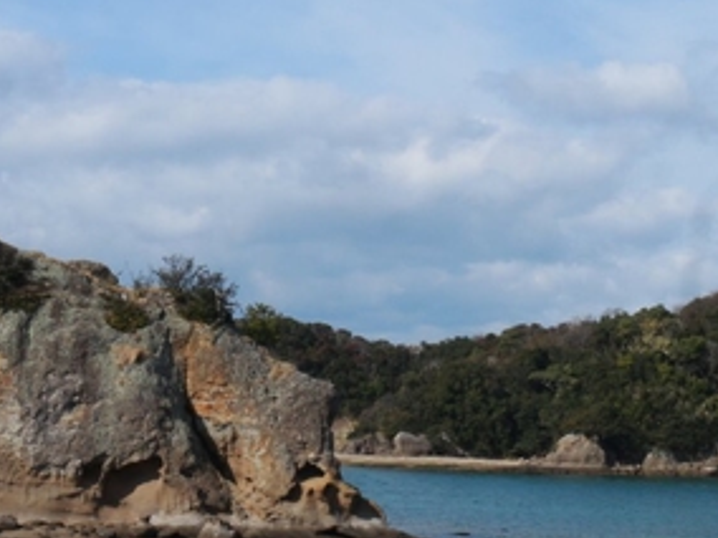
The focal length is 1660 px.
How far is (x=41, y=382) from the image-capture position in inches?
1835

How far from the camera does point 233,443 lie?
48.5m

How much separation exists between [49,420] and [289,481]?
695 centimetres

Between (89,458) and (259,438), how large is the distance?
15.8 feet

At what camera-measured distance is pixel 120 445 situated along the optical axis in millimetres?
46497

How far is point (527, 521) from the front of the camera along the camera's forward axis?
69845 millimetres

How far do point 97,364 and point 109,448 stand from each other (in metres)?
2.35

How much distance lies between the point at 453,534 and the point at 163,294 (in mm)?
15189

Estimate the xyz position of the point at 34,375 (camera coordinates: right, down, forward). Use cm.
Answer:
(-891, 293, 4669)

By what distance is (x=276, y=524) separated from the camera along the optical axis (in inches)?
1878

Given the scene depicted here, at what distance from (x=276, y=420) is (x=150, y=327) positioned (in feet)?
14.7

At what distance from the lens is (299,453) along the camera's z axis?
4816 centimetres

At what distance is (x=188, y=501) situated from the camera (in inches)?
1853

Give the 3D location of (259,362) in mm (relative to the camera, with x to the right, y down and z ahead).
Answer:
(-2878, 2730, 48849)

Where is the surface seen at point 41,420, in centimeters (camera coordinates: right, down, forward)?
(-867, 417, 4656)

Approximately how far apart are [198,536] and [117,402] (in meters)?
4.58

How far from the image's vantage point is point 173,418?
154ft

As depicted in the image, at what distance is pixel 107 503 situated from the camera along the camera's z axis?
156ft
